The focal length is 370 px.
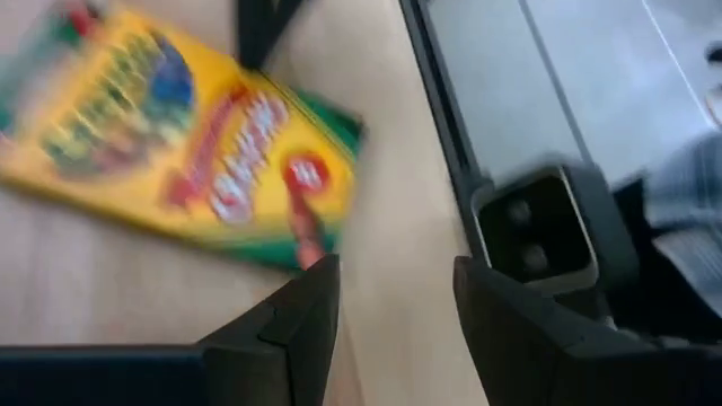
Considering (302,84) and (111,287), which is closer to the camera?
(111,287)

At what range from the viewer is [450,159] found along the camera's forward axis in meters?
0.179

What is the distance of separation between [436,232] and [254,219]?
0.262ft

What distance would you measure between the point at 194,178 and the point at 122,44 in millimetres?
53

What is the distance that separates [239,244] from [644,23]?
362.4 cm

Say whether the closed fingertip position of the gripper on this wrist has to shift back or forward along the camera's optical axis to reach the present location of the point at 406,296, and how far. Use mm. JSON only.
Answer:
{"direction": "forward", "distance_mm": 34}

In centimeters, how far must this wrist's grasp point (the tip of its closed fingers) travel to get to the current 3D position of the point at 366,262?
3.3

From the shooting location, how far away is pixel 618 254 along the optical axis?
123 millimetres

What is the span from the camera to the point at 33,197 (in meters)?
0.103

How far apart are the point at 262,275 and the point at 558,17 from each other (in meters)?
2.591

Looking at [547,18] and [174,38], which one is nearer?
[174,38]

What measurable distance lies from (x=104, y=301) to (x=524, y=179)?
0.471 feet

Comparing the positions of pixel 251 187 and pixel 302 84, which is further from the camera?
pixel 302 84

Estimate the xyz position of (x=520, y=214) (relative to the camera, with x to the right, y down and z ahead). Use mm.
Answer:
(60, 3, 139)

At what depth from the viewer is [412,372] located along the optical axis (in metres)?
0.133

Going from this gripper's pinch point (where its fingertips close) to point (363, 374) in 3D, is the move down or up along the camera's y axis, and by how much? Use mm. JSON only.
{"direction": "down", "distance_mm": 39}

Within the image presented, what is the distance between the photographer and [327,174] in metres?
0.134

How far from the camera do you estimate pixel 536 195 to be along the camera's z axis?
135 millimetres

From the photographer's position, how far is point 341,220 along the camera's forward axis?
13.0 centimetres

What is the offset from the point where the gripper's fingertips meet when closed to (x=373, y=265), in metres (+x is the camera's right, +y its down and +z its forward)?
(-0.006, 0.004, 0.032)

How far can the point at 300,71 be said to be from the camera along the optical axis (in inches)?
6.31

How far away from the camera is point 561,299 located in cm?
12.9

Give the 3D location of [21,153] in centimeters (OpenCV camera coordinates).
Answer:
(-9.3, -1.4, 9.8)

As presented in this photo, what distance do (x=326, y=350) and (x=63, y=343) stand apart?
7.0cm

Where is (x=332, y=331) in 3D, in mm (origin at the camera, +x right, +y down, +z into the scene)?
(-8, 32, 93)

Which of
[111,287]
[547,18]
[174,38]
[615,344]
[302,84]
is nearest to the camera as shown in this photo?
[615,344]

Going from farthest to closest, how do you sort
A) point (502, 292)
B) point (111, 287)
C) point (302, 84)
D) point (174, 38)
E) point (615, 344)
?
1. point (302, 84)
2. point (174, 38)
3. point (111, 287)
4. point (502, 292)
5. point (615, 344)
